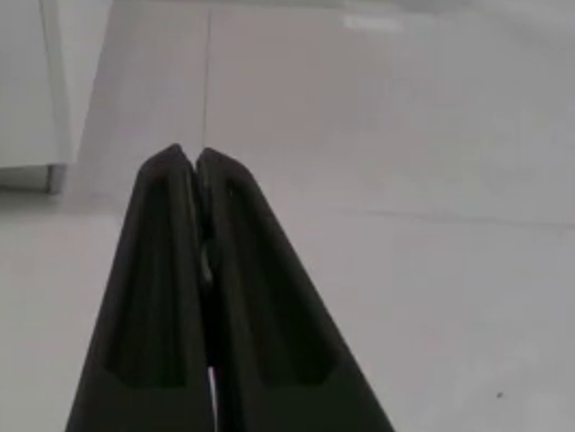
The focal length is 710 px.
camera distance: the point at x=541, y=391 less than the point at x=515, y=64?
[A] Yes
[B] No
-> [A]
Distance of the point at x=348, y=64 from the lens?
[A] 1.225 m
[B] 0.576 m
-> [A]
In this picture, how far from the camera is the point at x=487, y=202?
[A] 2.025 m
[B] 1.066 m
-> [B]
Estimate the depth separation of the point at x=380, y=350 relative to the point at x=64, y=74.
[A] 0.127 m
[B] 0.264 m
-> [A]
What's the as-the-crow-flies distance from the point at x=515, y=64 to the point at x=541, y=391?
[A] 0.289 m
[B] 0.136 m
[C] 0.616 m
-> [C]
